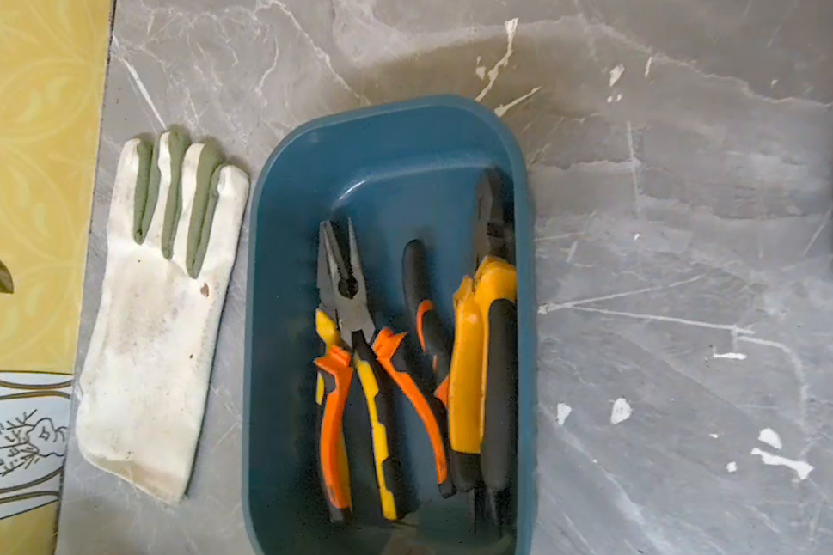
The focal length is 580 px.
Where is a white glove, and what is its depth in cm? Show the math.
Position in the image: (148, 361)
Opposite edges: (123, 477), (189, 147)
Size in the image = √((189 - 123)² + (477 - 147)²) = 337 px
Actual size ≈ 24.5 cm
Depth = focal length · actual size / size in the image = 580 · 24.5 / 337 = 42.2 cm
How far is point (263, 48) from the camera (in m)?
0.43
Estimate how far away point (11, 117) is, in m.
0.51
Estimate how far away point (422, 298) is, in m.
0.34
